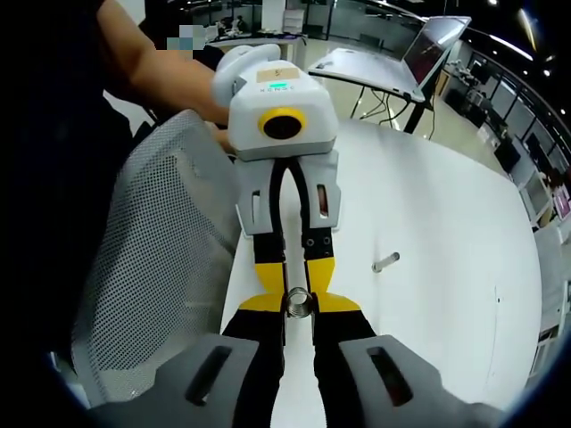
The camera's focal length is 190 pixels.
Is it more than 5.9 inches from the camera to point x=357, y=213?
yes
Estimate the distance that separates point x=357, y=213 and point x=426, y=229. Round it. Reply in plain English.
It's about 6 inches.
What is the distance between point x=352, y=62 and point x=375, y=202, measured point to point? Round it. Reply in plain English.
~15 inches
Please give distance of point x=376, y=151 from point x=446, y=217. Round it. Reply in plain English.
Estimated: 9 inches.
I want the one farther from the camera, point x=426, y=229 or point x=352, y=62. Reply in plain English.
It's point x=352, y=62.
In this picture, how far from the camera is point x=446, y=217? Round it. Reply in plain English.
About 12 inches from the camera.
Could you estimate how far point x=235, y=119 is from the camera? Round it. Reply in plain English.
Around 4 inches.
